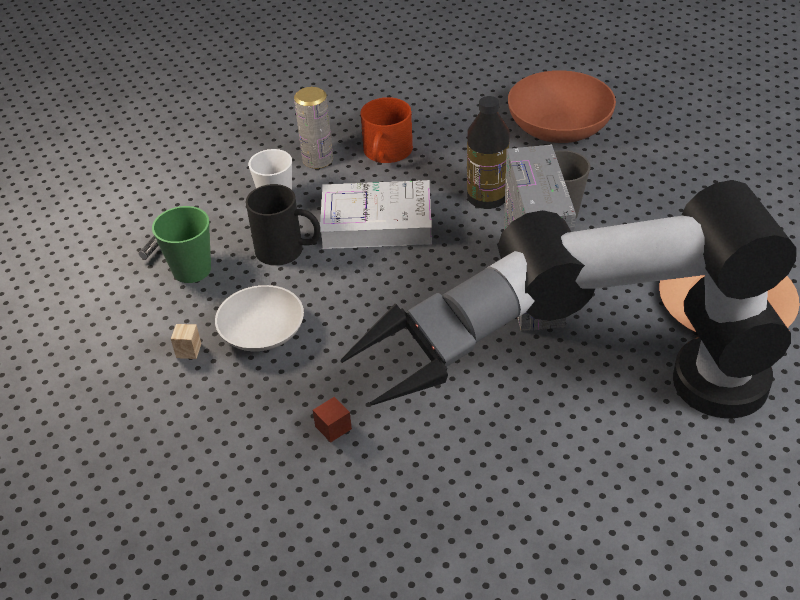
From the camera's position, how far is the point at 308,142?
1.749 m

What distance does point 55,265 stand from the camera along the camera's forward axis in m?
1.641

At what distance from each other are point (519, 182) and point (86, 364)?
0.656 meters

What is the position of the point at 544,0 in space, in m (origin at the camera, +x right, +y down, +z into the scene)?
(0.298, -0.617, 2.167)

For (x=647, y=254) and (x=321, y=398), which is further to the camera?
(x=321, y=398)

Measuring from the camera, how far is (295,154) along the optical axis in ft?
5.978

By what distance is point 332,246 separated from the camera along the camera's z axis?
5.380 ft

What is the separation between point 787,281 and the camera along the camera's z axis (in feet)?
5.005

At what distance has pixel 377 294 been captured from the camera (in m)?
1.563

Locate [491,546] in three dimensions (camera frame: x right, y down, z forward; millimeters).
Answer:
(108, 292, 1246)

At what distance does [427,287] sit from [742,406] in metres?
0.481

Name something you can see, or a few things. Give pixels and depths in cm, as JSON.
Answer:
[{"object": "block", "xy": [186, 341], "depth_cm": 146.0}, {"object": "bowl", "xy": [259, 318], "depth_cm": 153.2}]

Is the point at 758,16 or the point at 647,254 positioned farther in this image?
the point at 758,16

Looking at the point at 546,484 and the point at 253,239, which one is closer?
the point at 546,484

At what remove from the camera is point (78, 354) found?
4.925 feet

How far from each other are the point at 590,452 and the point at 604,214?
0.476 meters

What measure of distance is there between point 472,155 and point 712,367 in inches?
20.13

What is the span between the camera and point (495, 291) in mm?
1263
